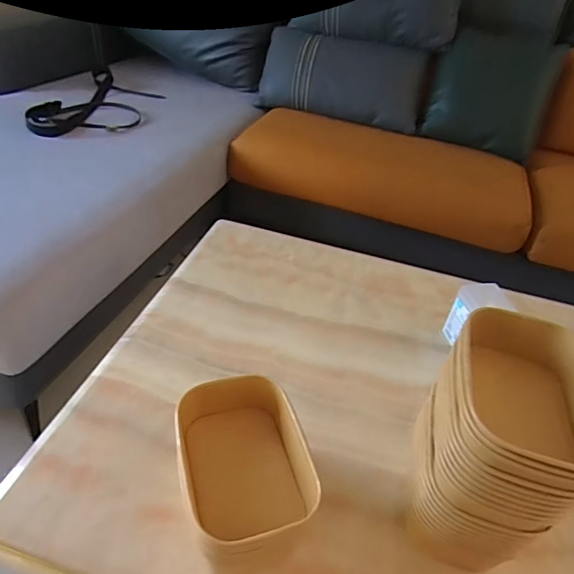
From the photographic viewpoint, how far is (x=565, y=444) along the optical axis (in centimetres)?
38.8

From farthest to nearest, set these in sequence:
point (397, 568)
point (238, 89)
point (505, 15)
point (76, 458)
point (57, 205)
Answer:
point (238, 89) > point (505, 15) > point (57, 205) > point (76, 458) > point (397, 568)

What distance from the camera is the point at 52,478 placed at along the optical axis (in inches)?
19.39

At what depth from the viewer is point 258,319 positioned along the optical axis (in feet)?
2.38

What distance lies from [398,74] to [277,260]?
964mm

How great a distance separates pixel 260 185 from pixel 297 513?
1.17m

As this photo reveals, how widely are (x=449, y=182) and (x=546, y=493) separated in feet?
4.00

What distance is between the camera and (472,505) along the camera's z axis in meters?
0.38

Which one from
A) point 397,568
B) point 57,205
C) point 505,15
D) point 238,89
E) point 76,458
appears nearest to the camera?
point 397,568

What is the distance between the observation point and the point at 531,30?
1403 millimetres

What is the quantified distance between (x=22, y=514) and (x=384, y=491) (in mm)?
385

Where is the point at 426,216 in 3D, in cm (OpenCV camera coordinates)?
(46.0, -23.3, 146.7)

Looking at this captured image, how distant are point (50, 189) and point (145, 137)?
1.102 ft

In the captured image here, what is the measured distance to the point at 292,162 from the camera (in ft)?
4.74

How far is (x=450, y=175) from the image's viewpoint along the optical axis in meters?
1.41

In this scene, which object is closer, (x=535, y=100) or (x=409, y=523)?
(x=409, y=523)

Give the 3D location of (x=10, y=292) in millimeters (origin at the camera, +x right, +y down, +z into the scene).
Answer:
(-454, 9, 733)

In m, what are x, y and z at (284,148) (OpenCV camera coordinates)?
(-0.007, -0.440, 1.416)

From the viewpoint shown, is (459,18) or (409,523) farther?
(459,18)

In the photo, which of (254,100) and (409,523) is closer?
(409,523)

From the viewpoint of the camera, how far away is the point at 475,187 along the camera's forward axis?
1.37m

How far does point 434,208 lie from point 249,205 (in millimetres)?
614

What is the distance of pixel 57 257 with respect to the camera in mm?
793
